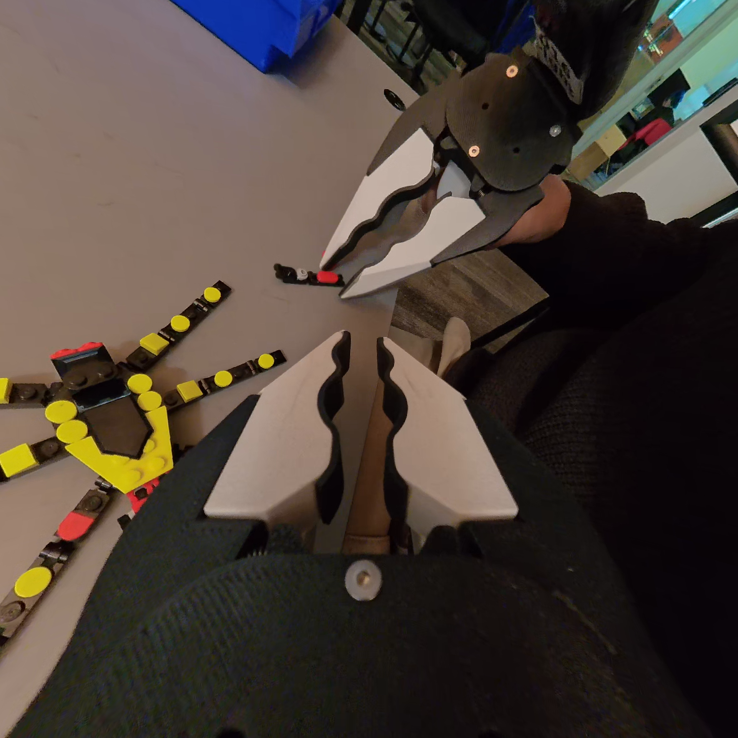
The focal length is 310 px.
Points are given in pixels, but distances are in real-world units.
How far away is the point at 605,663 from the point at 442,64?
3.978m

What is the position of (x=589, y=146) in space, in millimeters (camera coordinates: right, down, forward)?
(2417, -2443, 3401)

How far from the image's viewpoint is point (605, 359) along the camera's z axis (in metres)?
0.220

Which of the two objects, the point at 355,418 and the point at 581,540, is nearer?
the point at 581,540

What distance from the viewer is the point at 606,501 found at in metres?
0.163

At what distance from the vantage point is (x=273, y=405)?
9.2 centimetres

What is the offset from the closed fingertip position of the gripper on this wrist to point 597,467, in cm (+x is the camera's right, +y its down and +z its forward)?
(12.8, 7.0, 2.1)

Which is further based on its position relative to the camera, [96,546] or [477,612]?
[96,546]

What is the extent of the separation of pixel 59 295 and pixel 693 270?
45.1cm

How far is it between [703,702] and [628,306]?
29.8 centimetres

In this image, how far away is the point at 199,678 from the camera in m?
0.041

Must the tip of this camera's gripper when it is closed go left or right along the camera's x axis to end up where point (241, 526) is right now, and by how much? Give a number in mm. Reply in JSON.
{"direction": "left", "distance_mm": 25}

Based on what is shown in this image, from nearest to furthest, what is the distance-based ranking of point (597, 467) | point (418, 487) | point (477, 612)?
point (477, 612), point (418, 487), point (597, 467)

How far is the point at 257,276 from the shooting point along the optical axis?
0.639ft

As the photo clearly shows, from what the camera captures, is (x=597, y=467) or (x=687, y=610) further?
(x=597, y=467)

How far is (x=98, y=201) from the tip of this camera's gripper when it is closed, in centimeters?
15.9

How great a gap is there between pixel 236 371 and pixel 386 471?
0.113m

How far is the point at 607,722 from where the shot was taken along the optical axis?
0.038 meters

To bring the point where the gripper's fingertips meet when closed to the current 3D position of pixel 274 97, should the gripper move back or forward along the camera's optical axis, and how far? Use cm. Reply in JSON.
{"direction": "forward", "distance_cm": 11.8}

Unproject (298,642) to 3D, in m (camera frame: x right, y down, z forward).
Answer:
(-0.010, 0.038, 0.043)

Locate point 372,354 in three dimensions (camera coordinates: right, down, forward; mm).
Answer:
(2, -11, 221)

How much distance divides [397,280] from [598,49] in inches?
4.98

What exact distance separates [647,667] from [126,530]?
9.0 centimetres

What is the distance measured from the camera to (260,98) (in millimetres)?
259

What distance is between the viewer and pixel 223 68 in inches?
9.83

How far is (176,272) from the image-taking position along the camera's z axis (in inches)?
6.64

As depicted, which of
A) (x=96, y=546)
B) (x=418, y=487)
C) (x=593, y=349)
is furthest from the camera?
(x=593, y=349)
